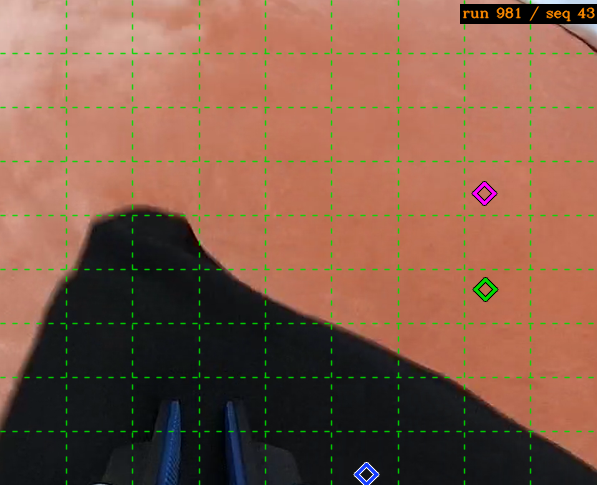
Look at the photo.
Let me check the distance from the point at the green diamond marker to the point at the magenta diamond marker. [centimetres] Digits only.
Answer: 7.4
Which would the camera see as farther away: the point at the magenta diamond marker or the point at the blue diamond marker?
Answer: point at the magenta diamond marker
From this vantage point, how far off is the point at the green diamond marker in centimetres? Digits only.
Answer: 21.4
